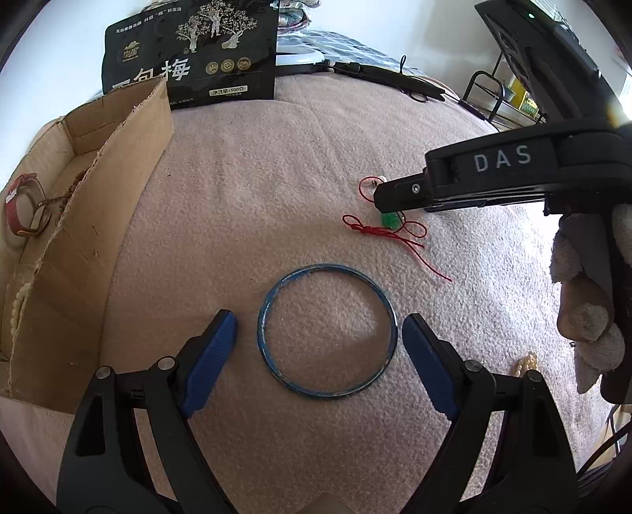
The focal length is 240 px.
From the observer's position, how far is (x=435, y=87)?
13.50 inches

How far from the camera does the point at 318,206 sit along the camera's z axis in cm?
15.8

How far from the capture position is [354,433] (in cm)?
8.8

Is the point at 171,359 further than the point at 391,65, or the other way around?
the point at 391,65

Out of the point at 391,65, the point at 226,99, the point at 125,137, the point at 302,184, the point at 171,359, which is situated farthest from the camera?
the point at 391,65

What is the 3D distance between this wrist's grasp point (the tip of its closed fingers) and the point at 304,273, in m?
0.023

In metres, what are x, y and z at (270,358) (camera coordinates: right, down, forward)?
(-0.021, 0.050, 0.103)

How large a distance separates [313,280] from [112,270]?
123 mm

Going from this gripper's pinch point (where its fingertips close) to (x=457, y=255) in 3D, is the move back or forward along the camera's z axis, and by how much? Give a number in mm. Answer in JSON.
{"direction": "forward", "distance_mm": 21}

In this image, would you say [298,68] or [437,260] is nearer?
[437,260]

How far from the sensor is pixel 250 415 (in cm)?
8.7

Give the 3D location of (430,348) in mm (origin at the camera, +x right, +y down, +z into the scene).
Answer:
(44, 38, 81)

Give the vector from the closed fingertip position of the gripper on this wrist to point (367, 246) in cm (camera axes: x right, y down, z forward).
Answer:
(3.1, -3.7, 1.5)

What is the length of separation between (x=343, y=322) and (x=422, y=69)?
2038mm

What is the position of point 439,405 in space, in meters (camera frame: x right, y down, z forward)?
(0.043, 0.054, 0.064)

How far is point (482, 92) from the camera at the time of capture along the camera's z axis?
4.756 ft

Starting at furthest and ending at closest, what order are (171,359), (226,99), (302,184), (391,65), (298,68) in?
(391,65)
(298,68)
(226,99)
(302,184)
(171,359)

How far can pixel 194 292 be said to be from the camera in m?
0.116

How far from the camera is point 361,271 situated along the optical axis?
13.5 centimetres

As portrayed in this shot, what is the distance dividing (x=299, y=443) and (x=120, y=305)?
0.119 m

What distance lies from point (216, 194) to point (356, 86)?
0.990 ft

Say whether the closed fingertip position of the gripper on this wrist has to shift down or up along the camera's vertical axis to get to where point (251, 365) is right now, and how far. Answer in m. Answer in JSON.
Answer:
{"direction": "down", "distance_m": 0.019}

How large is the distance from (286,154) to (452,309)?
16.7cm

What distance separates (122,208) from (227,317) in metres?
0.101

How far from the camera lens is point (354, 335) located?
0.377 feet

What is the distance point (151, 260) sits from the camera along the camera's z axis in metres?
0.122

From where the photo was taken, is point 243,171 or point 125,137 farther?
point 243,171
